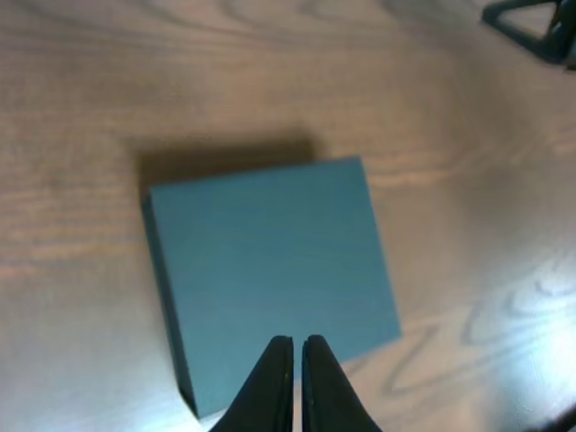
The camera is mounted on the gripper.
Seen from the camera, which is farther off, the spot at <20, 24> or the spot at <366, 46>? the spot at <366, 46>
Check if the spot at <44, 391> is closer to camera than the spot at <575, 96>. Yes or no? yes
Give me the depth of the spot at <405, 249>. 20.1 in
Tell me how far into the scene the spot at <311, 159> sits, measured from the camera. 18.5 in
what is distance of the spot at <223, 321> to the camera 12.5 in
need distance the spot at <575, 96> to the spot at <405, 249> 20.0 in
Please determine how far apart the spot at <44, 391> and the spot at <223, 321> are. 6.4 in
How far is the spot at <311, 159> located from the spot at <366, 46>? 7.3 in
